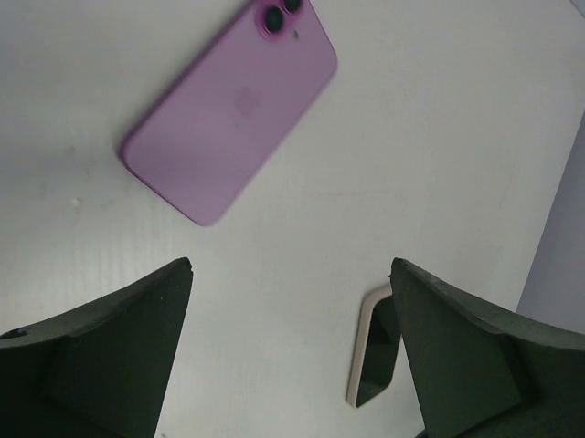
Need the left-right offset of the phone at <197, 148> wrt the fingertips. Centering the tool tip on the phone at <197, 148> calls for a sideways translation of 5.2 cm left.
